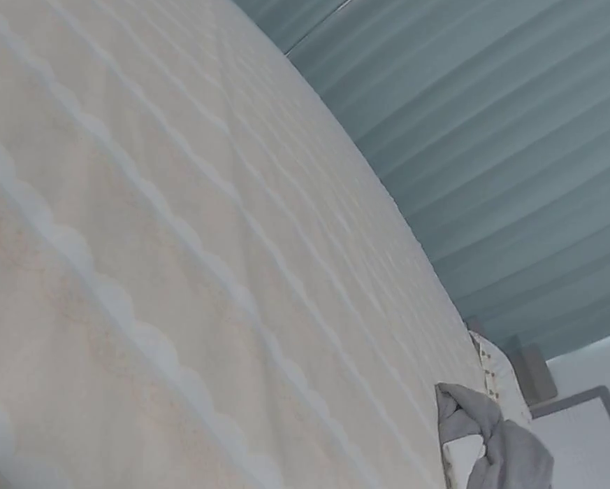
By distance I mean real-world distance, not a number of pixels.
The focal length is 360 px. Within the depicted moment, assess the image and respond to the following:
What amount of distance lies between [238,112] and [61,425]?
0.387 meters

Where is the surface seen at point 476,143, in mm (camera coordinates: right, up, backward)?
(643, 392, -1407)

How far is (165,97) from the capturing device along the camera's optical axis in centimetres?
29.3

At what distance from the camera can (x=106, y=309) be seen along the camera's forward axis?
135 millimetres

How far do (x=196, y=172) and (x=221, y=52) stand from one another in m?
0.361

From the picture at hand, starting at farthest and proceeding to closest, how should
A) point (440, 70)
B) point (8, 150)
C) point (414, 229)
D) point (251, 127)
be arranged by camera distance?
point (414, 229) → point (440, 70) → point (251, 127) → point (8, 150)

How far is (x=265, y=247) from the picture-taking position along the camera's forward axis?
0.930 ft

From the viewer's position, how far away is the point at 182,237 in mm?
205

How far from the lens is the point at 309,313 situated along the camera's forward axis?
289 mm

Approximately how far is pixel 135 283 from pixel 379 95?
142.1cm

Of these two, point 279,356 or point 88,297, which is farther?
point 279,356

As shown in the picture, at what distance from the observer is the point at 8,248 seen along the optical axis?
0.363ft

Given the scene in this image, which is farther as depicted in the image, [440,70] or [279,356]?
[440,70]

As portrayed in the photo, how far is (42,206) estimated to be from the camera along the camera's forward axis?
0.136 m

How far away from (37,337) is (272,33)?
151.9cm

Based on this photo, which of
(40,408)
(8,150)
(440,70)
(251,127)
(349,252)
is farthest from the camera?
(440,70)

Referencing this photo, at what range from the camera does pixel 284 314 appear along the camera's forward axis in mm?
256

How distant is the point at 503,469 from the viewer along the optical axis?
41.4 cm

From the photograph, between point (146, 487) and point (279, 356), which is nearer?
point (146, 487)

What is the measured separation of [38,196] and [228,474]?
0.156 m

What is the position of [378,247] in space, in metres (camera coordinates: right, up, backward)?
(0.120, -0.003, -0.631)

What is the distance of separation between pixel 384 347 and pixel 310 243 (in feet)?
0.483

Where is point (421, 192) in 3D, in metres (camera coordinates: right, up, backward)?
(0.455, 0.209, -1.503)
